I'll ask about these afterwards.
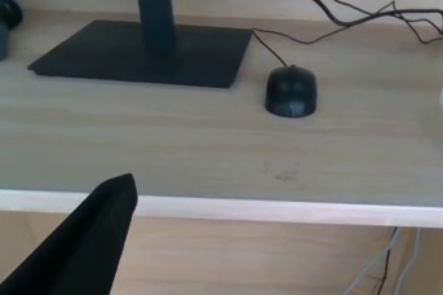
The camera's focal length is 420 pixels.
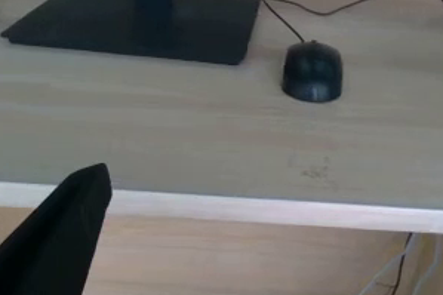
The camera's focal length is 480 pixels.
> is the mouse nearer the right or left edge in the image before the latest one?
right
